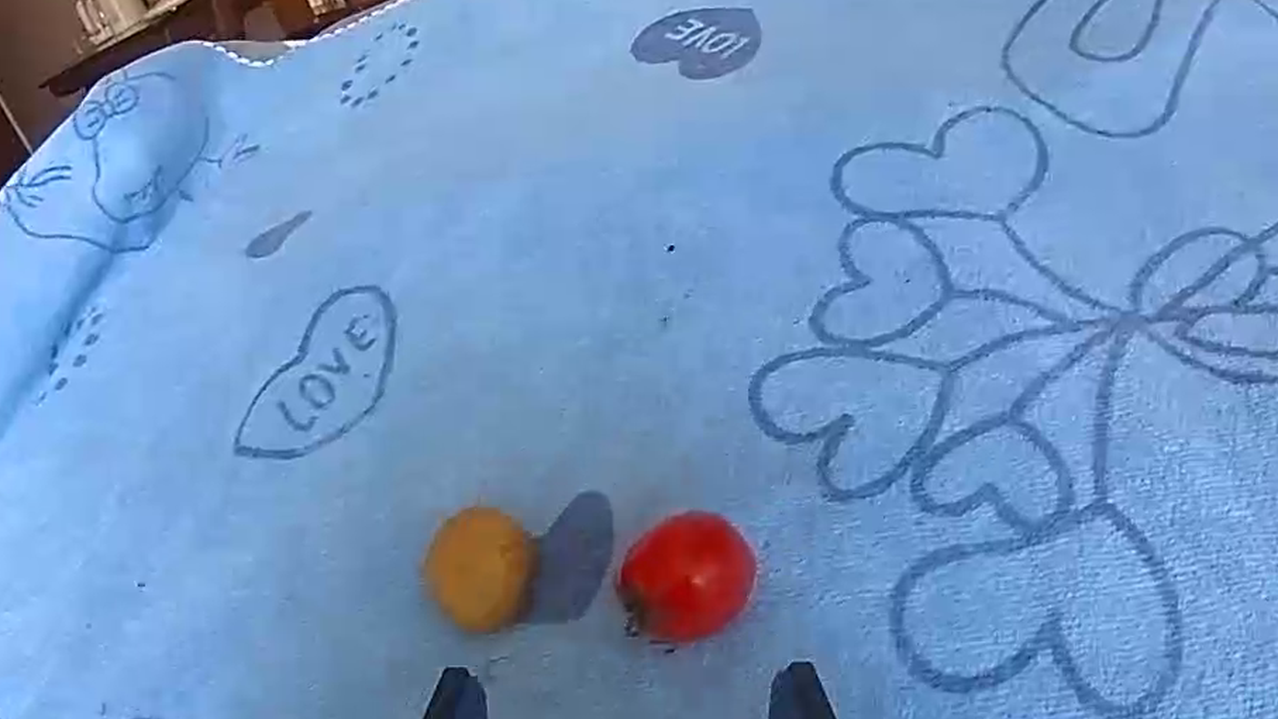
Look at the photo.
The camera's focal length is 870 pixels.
Can you estimate how wide the red fruit @ (686, 578) actually is?
(A) 1.1 in
(B) 0.6 in
(C) 0.3 in
(D) 0.2 in
Answer: (A) 1.1 in
How distant is the red fruit @ (686, 578) from the blue towel @ (1202, 457)?
(A) 4.8 in
(B) 8.3 in
Answer: (A) 4.8 in
